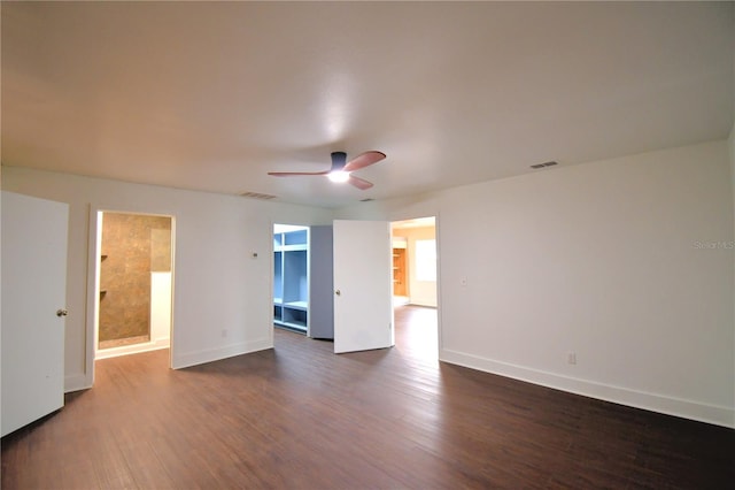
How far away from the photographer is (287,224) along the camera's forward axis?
18.4ft

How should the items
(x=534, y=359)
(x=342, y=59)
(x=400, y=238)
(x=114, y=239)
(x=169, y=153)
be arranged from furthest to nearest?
(x=400, y=238)
(x=114, y=239)
(x=534, y=359)
(x=169, y=153)
(x=342, y=59)

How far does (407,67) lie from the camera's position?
1.68 metres

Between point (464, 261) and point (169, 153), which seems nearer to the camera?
point (169, 153)

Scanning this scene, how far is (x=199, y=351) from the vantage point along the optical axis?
176 inches

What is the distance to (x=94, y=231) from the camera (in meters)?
3.75

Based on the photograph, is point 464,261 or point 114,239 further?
point 114,239

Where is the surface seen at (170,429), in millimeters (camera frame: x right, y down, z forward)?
(-1682, 1575, 2707)

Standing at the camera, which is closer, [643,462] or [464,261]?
[643,462]

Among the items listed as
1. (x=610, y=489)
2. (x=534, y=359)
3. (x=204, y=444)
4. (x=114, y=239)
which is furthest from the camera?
(x=114, y=239)

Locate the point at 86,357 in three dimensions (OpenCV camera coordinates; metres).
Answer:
(-3.22, 1.28, 3.63)

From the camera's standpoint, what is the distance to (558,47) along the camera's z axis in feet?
5.07

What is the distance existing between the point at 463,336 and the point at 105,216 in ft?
19.9

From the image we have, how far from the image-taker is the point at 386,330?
17.2 feet

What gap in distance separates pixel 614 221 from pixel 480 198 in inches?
58.1

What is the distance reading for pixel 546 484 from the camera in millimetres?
2014

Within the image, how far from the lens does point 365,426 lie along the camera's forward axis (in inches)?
108

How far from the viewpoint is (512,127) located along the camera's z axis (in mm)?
2465

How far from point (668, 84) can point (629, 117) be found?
1.51ft

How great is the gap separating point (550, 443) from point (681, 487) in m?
0.73

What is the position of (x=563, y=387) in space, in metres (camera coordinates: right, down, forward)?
(2.16, 1.57, 3.50)

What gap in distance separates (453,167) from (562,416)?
2647 millimetres

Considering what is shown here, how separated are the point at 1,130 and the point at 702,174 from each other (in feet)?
19.0
